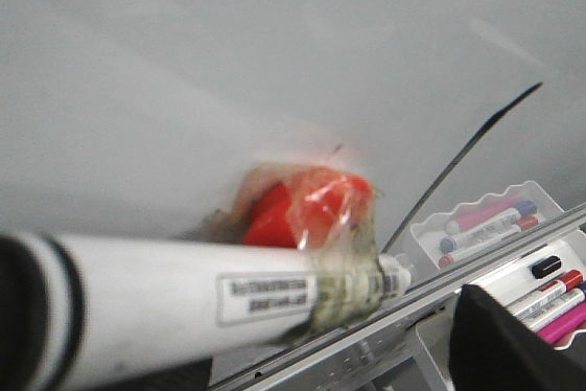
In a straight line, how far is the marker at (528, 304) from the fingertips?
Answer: around 0.434 m
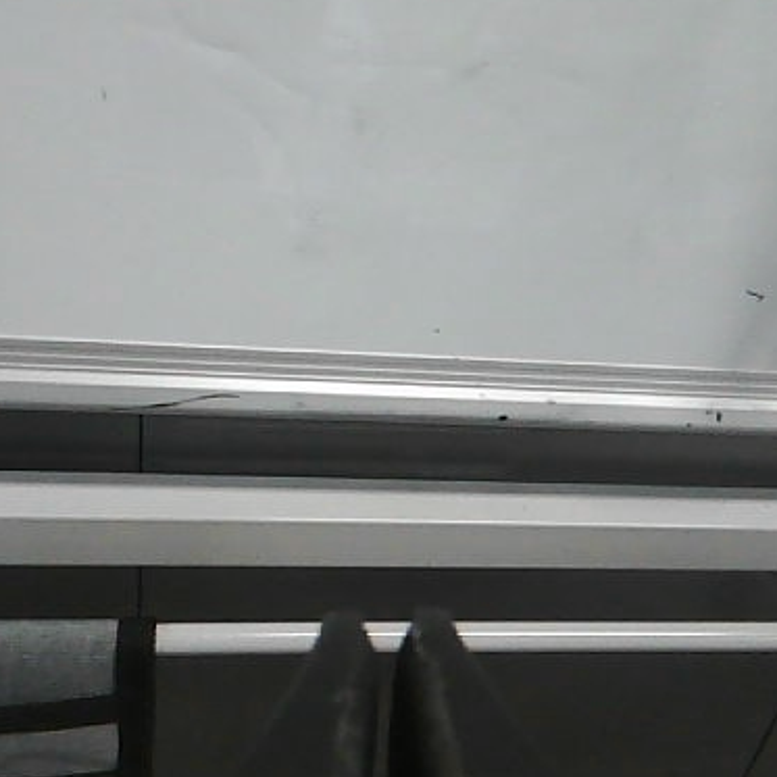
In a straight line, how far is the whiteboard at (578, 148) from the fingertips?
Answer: around 0.166 m
